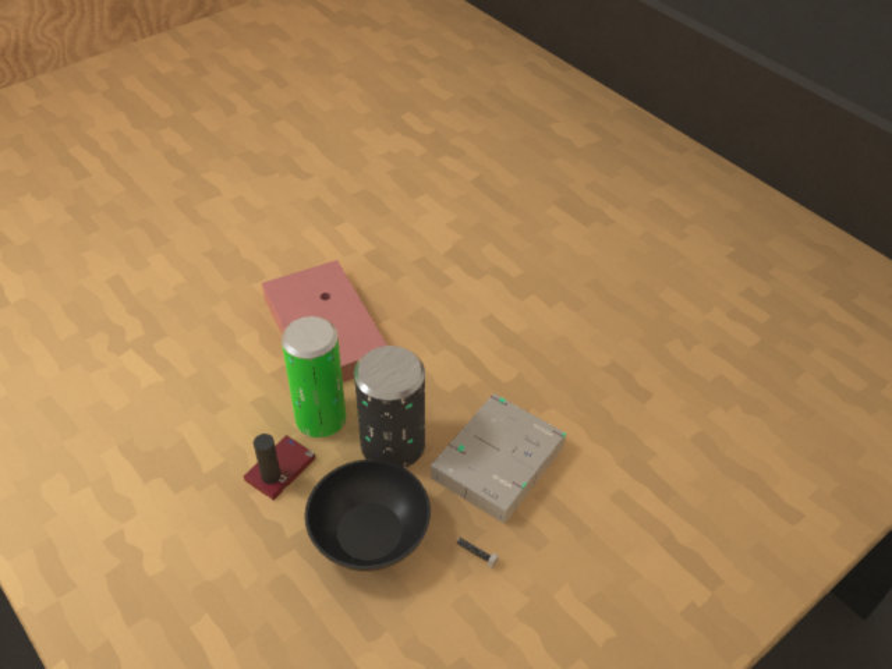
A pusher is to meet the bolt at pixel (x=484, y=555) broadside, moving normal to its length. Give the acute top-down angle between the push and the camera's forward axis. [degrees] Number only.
33

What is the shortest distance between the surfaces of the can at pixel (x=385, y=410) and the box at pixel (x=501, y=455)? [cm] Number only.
2.1

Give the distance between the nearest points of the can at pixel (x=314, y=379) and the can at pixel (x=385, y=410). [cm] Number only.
2.3

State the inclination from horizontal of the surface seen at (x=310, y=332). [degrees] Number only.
0

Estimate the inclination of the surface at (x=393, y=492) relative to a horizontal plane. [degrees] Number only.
48

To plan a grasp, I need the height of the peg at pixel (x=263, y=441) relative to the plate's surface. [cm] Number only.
5.8

